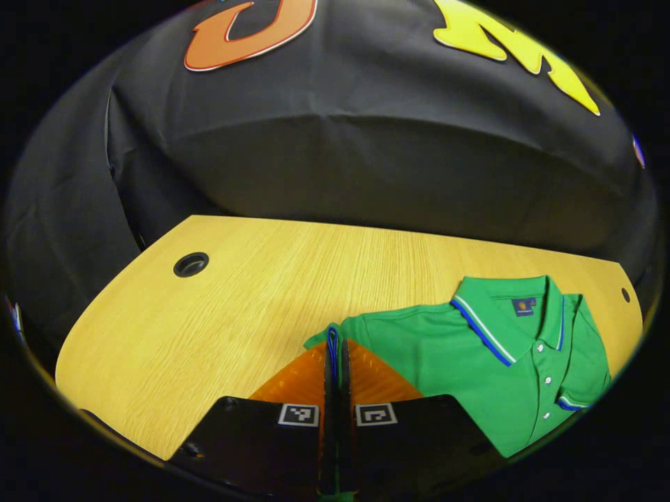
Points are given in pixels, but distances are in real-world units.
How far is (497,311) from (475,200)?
17.1 cm

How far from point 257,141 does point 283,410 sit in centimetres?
33.7

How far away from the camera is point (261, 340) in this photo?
159 mm

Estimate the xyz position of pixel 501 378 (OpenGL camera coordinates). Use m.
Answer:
(0.128, -0.111, -0.107)

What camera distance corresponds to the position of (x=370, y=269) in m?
0.233

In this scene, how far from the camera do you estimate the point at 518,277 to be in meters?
0.206

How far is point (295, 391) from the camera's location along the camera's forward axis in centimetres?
8.2

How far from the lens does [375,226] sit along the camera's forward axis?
1.072 ft

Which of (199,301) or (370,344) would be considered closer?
(370,344)

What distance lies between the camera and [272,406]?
6.3cm

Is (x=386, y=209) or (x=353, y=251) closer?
(x=353, y=251)

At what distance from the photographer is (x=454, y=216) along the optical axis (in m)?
0.277

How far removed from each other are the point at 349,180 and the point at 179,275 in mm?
264

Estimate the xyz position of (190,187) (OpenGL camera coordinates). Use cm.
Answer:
(-27.8, 14.0, -35.0)

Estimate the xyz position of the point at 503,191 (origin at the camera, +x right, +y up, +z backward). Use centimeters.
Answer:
(22.6, 9.3, -22.7)

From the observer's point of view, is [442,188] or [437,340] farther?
[442,188]

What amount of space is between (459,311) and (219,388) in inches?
8.56

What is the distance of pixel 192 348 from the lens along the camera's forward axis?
0.476ft

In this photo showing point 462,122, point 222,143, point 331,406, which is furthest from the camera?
point 222,143

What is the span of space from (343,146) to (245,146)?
148 millimetres

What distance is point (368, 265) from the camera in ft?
0.783

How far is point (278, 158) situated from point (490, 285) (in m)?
0.326

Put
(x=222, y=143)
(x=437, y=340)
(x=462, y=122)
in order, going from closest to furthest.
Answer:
(x=437, y=340), (x=462, y=122), (x=222, y=143)
